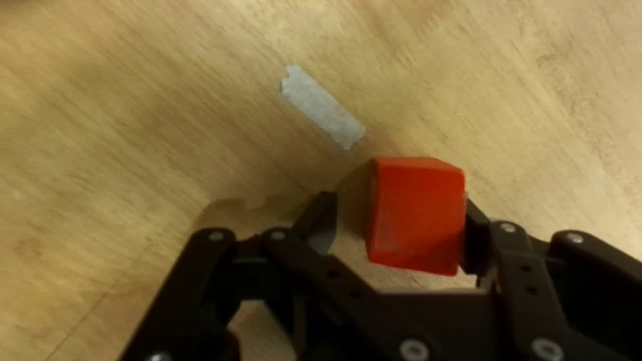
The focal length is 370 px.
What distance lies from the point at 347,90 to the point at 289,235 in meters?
0.069

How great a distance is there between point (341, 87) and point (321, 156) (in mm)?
30

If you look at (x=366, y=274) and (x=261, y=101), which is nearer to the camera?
(x=261, y=101)

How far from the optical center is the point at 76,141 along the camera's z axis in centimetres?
13.5

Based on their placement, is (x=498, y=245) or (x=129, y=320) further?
(x=129, y=320)

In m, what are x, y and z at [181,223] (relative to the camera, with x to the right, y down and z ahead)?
(-0.057, 0.017, 0.149)

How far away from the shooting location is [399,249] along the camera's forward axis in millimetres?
140

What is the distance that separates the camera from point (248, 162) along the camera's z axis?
15.1 cm

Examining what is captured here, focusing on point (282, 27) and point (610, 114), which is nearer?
point (282, 27)

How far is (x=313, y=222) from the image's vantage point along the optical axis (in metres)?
0.133

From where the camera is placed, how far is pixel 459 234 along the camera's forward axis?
0.139m

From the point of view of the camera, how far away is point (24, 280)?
14.0 cm

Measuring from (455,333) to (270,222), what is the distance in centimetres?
9.2

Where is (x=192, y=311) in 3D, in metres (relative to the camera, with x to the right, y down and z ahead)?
(-0.030, 0.030, 0.086)

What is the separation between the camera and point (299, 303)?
0.316ft

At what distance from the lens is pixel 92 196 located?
14.0cm
